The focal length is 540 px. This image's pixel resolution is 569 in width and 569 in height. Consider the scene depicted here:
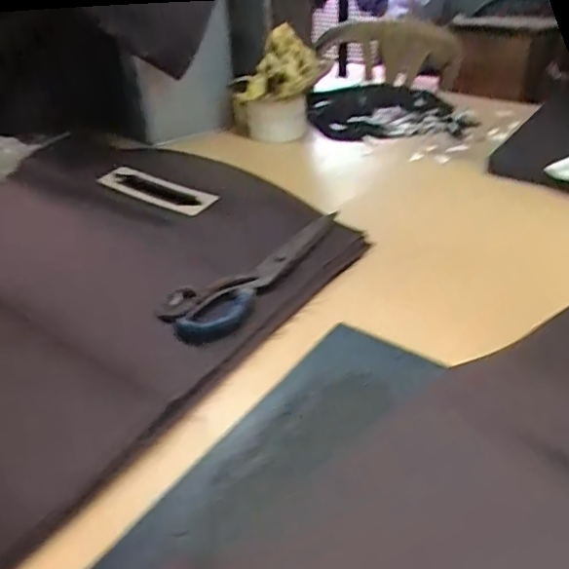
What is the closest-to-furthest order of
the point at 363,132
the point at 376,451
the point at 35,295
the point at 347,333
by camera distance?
the point at 376,451, the point at 347,333, the point at 35,295, the point at 363,132

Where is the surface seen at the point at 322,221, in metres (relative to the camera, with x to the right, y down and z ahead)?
(0.041, -0.068, 0.585)

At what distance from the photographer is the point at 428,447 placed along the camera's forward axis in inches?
12.69

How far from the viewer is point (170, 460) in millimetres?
365

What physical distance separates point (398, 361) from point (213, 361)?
14.0 centimetres

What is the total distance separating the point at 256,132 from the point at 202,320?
0.47m

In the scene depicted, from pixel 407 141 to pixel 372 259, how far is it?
0.33 m

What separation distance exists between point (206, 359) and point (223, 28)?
69.5cm

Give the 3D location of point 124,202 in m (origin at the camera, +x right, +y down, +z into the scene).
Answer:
(-0.172, -0.088, 0.582)

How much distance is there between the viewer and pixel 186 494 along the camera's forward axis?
0.31m

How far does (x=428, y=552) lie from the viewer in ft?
0.91

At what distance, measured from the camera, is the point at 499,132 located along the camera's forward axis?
2.641 ft

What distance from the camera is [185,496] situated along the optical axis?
0.30 metres

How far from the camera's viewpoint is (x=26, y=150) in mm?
727

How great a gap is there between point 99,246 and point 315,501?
42.6cm

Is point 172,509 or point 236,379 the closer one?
point 172,509

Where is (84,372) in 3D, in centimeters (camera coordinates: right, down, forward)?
(-14.8, 6.5, 40.2)

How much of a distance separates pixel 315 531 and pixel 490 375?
0.16 m

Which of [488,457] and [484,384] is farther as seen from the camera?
[484,384]

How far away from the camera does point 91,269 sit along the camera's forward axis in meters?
0.64

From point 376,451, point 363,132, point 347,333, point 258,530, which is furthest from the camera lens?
point 363,132

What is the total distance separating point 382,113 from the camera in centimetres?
89.5

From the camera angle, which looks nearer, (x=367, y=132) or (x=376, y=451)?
(x=376, y=451)
